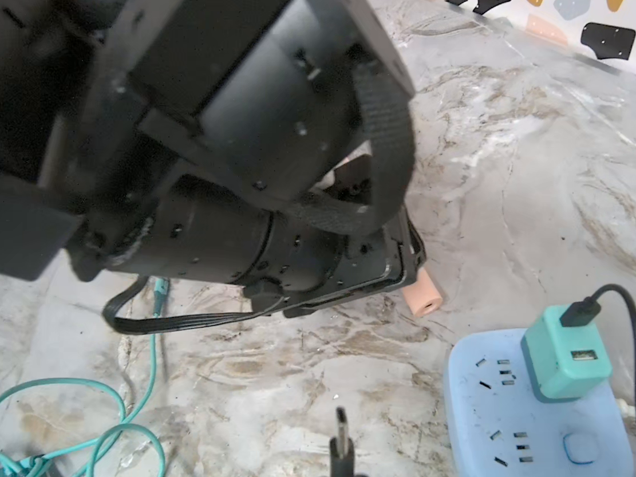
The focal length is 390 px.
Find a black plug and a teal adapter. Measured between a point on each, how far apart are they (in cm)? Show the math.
Black plug: pixel (583, 311), depth ≈ 19.6 cm
Teal adapter: pixel (567, 361), depth ≈ 19.9 cm
Offset across the image ≈ 2.5 cm
Depth offset = 19.9 − 19.6 = 0.3 cm
Distance = √(offset across the image² + depth offset²) = √(2.5² + 0.3²) = 2.5 cm
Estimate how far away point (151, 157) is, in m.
0.118
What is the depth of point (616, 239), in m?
0.318
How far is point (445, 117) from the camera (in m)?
0.404
